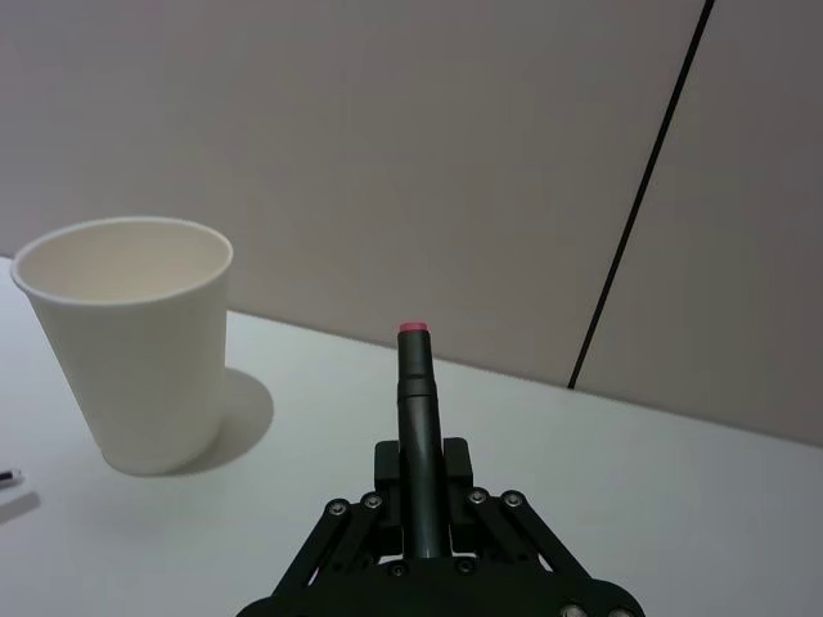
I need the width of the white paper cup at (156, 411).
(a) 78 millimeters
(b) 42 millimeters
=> (a)
